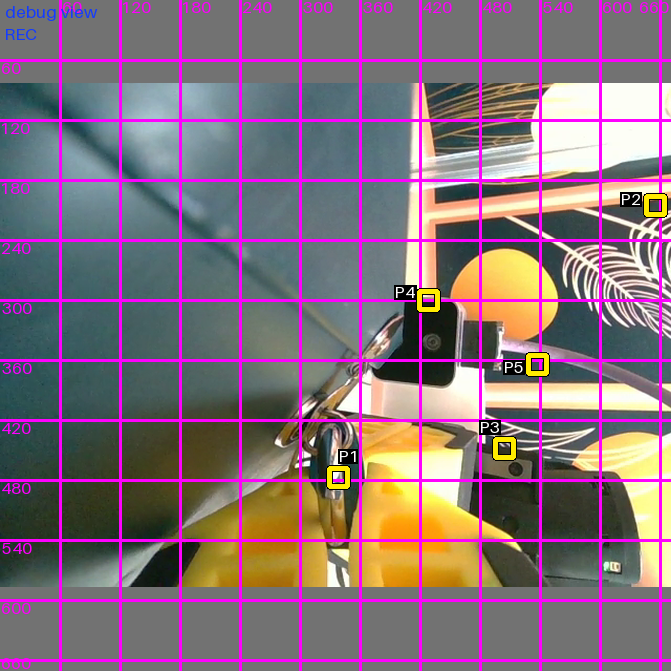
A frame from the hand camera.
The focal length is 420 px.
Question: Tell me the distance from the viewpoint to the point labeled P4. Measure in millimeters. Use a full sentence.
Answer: The z-distance from the camera to the point labeled P4 is 200 mm.

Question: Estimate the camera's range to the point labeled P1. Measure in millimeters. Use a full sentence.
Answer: The point labeled P1 lies at roughly 79 mm from the camera.

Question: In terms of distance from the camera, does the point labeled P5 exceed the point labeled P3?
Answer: Yes.

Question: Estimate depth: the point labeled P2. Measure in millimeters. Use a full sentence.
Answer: The estimated depth of the point labeled P2 from the camera is 688 mm.

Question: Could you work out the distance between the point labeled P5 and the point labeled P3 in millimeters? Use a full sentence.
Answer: The point labeled P5 and the point labeled P3 are 583 mm apart.

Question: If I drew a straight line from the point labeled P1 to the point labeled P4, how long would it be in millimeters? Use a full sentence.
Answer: The 3D distance between the point labeled P1 and the point labeled P4 comes to 136 mm.

